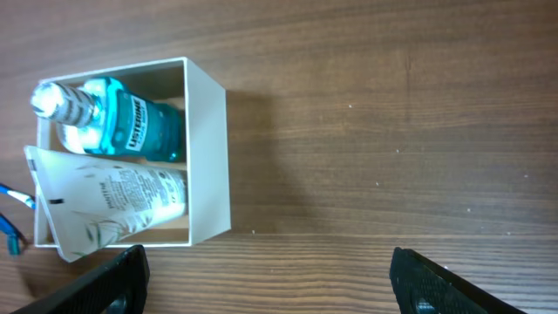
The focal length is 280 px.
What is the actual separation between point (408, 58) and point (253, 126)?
206 mm

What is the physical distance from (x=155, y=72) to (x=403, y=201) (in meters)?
0.315

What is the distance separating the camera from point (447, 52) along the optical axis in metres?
0.327

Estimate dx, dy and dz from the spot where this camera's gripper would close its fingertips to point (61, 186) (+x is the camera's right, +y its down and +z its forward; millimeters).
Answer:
(-135, -16, 81)

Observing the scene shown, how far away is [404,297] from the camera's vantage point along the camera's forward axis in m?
0.086

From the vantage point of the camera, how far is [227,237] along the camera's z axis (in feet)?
1.186

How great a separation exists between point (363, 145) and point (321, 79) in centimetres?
9.7

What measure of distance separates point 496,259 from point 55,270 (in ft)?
1.882

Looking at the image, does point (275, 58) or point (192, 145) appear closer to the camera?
point (192, 145)

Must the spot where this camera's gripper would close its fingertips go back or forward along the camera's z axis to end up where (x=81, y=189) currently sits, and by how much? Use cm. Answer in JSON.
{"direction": "forward", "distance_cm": 9.2}

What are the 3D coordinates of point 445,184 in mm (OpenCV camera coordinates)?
(189, 32, 315)

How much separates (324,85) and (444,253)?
23.5 centimetres

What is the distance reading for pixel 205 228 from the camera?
28.9 centimetres

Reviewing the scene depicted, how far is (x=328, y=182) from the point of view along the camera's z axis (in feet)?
1.120

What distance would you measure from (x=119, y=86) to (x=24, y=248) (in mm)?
344

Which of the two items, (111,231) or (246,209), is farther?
(246,209)

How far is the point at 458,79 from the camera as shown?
12.67 inches

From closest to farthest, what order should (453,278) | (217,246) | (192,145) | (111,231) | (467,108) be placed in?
(453,278) < (111,231) < (192,145) < (467,108) < (217,246)

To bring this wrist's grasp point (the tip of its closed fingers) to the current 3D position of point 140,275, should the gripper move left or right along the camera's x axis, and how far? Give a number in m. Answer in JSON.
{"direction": "left", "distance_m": 0.043}

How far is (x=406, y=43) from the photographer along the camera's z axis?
0.338 metres

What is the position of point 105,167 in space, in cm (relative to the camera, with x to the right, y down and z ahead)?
(-13.0, 0.8, 21.3)

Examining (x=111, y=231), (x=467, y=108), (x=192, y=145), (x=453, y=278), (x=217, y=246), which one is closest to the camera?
(x=453, y=278)

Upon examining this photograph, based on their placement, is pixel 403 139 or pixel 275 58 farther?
pixel 275 58

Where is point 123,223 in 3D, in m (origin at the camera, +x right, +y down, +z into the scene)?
(-0.110, 0.049, 0.202)

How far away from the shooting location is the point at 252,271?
0.351 m

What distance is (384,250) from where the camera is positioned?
32.2 cm

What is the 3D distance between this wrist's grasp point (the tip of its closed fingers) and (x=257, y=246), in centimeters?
27.0
